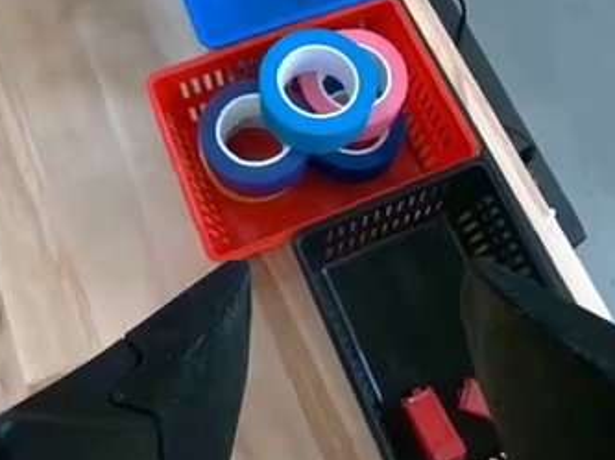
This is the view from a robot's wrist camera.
Turn this picture through a full turn: is the red basket located at x=451, y=143 then on the left or right of it?
Answer:
right
From which side should air be blown at the red basket located at x=451, y=143 to move it toward the photo's middle, right or left?
Answer:
right
